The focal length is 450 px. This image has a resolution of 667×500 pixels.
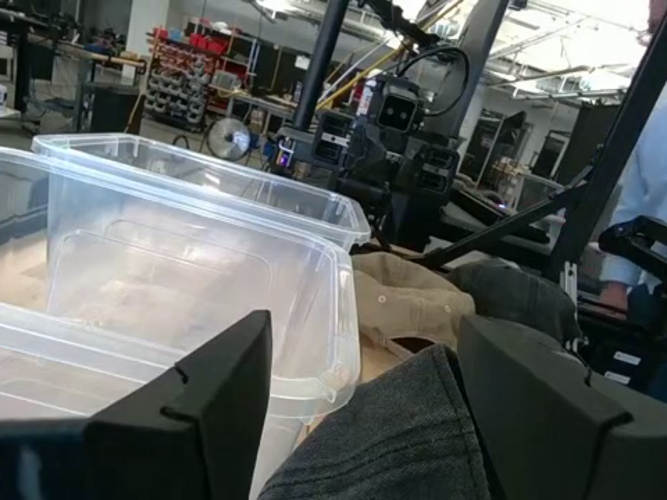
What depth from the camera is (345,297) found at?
0.243m

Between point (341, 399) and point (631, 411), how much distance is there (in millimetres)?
123

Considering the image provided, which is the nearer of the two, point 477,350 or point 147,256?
point 477,350

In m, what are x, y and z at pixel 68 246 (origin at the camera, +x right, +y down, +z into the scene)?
(-0.204, -0.003, 0.344)

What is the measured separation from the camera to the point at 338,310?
22.8 cm

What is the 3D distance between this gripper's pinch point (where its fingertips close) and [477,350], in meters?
0.026

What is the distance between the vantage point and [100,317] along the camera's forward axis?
0.365 meters

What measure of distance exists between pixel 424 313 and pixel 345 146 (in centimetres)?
23.9

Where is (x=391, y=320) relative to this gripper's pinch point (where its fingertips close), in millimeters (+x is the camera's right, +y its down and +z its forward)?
(51, 53, 362)

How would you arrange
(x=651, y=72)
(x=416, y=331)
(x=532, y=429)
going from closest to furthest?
(x=532, y=429) < (x=416, y=331) < (x=651, y=72)

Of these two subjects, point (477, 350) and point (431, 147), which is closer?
point (477, 350)

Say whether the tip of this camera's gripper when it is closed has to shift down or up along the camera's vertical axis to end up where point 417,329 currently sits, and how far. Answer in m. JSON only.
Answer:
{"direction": "down", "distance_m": 0.063}

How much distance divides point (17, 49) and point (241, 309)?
416.3cm

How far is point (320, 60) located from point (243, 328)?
111.1 cm

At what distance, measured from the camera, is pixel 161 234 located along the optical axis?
0.350 m

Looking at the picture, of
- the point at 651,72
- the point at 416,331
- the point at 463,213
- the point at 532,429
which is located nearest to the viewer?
the point at 532,429

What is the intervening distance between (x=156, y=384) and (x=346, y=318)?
159mm

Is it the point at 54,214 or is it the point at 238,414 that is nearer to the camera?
the point at 238,414

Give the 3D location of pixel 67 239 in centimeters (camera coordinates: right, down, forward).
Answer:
(-20.4, -0.8, 34.2)

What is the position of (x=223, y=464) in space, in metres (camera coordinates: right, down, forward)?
(-0.017, 0.034, 0.070)

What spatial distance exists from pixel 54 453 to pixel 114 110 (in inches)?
159.11

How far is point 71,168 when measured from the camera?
314 mm

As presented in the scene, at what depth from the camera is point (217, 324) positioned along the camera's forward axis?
37.1 cm

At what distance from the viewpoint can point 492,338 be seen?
90 millimetres

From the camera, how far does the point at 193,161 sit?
41.1 centimetres

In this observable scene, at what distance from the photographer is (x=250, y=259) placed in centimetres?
35.3

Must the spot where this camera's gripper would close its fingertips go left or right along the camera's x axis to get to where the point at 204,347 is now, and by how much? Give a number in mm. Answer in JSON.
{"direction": "left", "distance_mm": 33}
